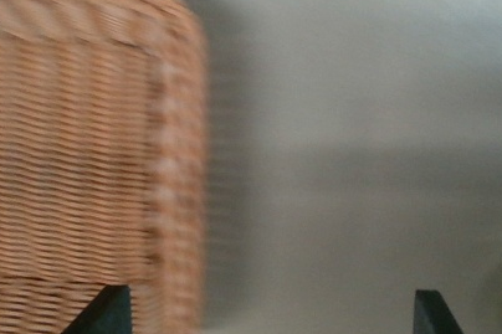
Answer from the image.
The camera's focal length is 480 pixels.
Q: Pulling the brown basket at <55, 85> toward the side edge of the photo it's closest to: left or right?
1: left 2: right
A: 1
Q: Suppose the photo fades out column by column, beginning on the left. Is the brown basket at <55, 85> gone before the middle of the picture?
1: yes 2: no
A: 1
